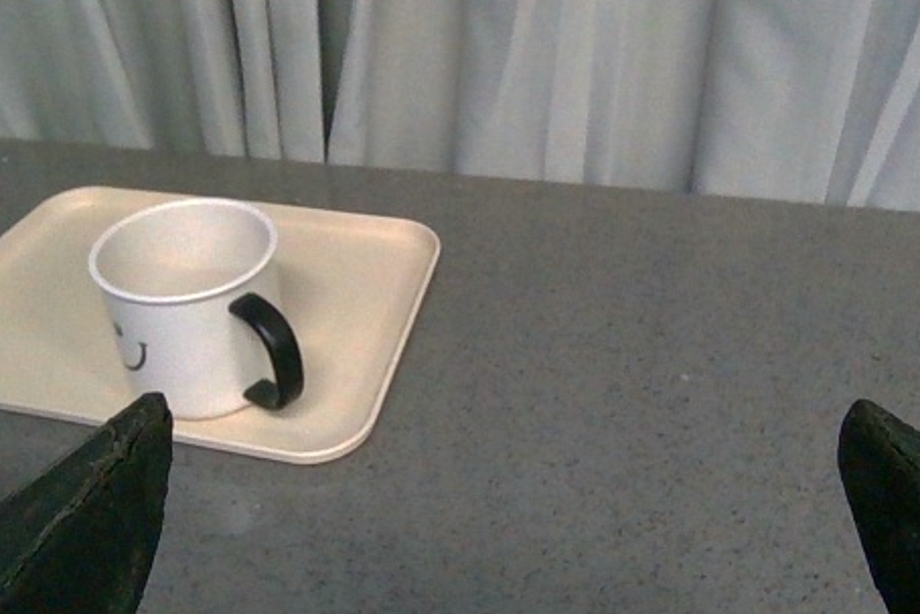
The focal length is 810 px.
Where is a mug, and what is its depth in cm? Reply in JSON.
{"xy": [185, 272], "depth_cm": 46.2}
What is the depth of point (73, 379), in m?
0.456
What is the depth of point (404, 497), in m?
0.385
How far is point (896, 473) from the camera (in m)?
0.087
